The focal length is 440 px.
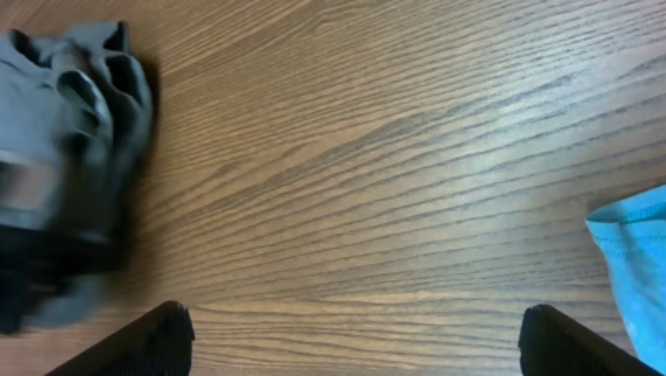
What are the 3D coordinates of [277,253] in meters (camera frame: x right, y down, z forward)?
(-0.044, 0.053, 0.367)

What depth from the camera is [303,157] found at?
34.3cm

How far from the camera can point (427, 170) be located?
0.29 metres

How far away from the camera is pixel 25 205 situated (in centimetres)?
35.4

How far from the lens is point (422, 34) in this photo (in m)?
0.28

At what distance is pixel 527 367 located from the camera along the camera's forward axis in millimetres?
93

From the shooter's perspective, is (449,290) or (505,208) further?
(449,290)

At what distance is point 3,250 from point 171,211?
0.13 meters

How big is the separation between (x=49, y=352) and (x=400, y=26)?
570 mm

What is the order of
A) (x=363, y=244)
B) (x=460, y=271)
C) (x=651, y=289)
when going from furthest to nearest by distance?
(x=363, y=244) > (x=460, y=271) > (x=651, y=289)

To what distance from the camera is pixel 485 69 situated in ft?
0.87

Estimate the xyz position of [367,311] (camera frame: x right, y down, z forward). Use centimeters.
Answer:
(2.6, 9.0, 33.0)

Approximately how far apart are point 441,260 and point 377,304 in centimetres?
6.1

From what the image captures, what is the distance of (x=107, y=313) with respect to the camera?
497 millimetres

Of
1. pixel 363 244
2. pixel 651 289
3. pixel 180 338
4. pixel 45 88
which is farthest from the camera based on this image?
pixel 45 88

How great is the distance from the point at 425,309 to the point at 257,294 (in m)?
0.15

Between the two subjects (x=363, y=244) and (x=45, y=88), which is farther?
(x=45, y=88)

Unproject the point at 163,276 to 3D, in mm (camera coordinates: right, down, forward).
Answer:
(-164, 86, 442)

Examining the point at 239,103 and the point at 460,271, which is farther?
the point at 239,103

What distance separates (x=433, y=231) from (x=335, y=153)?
91 mm

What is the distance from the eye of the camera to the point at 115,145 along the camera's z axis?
0.42 m

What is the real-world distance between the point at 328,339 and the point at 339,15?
0.24 metres

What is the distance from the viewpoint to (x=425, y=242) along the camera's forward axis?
30.1 centimetres
